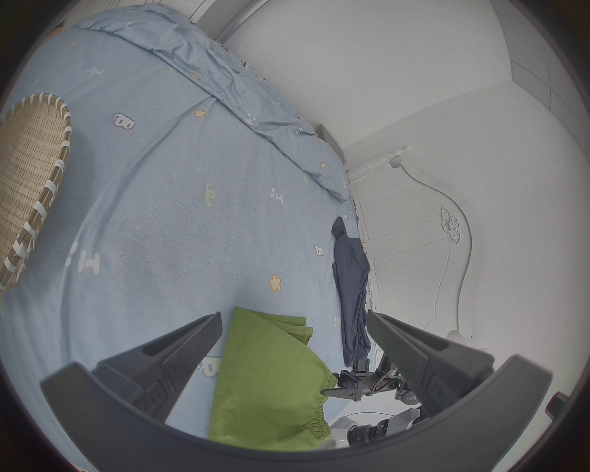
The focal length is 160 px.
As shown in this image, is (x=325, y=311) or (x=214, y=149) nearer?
(x=214, y=149)

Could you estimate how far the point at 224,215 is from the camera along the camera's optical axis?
11.70 inches

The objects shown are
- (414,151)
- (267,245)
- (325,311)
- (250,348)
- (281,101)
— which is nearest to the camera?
(250,348)

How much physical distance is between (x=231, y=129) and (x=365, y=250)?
0.964m

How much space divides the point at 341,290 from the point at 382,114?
5.480ft

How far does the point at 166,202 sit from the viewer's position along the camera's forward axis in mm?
211

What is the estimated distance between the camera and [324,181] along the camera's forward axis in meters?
0.722

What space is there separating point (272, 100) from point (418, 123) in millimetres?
1381

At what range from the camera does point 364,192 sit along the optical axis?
45.35 inches

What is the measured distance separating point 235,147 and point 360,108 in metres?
1.476

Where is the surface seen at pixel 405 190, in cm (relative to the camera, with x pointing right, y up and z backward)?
(74.8, 31.0, -92.8)

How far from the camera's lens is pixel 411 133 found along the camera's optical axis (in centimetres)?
104.3

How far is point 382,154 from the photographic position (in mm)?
1170

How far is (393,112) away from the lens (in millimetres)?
1142

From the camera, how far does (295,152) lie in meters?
0.581

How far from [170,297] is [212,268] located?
82 millimetres

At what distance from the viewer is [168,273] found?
0.189 meters

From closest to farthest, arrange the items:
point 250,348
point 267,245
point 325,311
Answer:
point 250,348 → point 267,245 → point 325,311

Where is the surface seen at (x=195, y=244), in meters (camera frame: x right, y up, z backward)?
(-0.163, -0.013, -0.235)

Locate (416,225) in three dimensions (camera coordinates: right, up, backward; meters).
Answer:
(0.730, 0.066, -0.816)

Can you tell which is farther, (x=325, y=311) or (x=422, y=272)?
(x=422, y=272)

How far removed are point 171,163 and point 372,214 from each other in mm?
1127

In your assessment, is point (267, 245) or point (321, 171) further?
point (321, 171)
